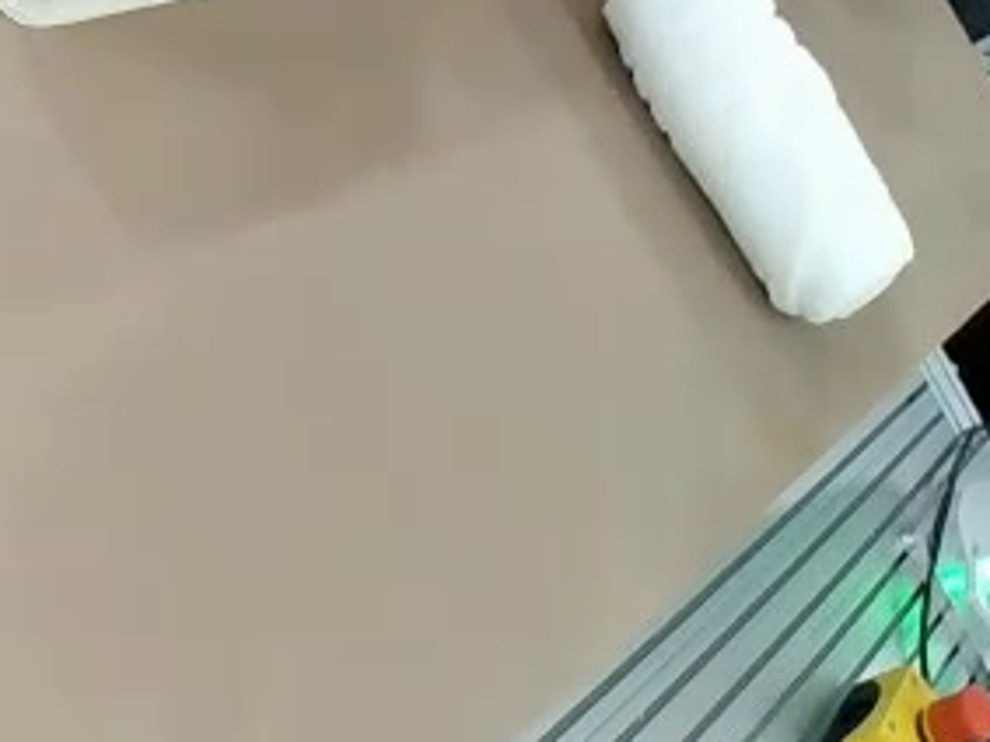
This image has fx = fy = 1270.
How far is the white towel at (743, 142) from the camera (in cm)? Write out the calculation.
Real span ~ 8.8 cm
Edges: (690, 177), (831, 87)
Span in the image = sqrt((831 - 690)**2 + (177 - 87)**2) = 167 px
Distance from the camera = focal length * real span / span in the image = 1270 * 8.8 / 167 = 66.9 cm
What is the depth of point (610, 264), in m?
0.597
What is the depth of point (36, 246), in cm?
38.0
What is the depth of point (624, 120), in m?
0.646
